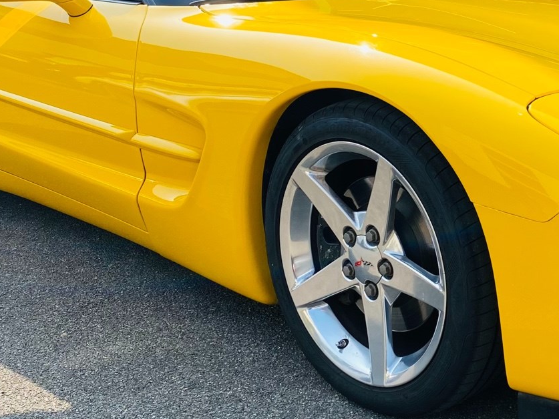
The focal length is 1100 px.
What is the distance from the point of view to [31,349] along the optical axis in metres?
2.81

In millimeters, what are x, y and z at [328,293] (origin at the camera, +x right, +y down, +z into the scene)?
(106, 177, 2384)

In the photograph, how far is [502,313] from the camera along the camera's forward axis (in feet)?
6.44

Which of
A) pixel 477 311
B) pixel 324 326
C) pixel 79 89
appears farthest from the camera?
pixel 79 89

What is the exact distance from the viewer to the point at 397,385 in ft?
7.34

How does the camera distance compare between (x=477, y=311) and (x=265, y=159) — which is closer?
(x=477, y=311)

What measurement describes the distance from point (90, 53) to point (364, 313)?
1.05 meters

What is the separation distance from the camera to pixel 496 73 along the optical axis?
79.3 inches

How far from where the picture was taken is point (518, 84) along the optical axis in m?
1.97

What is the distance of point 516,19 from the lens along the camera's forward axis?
2.43m

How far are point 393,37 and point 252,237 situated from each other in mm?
578

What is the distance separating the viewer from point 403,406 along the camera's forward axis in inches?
87.9

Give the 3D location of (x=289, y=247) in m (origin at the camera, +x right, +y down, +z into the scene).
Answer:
(0.02, 0.08, 2.44)

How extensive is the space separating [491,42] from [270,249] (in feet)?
2.24

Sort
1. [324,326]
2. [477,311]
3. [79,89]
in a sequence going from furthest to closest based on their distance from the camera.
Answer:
[79,89] > [324,326] > [477,311]

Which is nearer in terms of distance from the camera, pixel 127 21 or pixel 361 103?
pixel 361 103

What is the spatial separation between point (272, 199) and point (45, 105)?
36.5 inches

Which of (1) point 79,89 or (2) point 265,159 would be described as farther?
(1) point 79,89

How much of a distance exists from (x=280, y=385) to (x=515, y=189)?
87 centimetres

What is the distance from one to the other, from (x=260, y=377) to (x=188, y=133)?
0.58 metres

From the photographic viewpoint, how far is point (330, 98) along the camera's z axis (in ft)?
7.55

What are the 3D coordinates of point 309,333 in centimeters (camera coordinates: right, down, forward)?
(7, 27, 245)

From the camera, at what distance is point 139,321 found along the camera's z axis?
2.94 meters
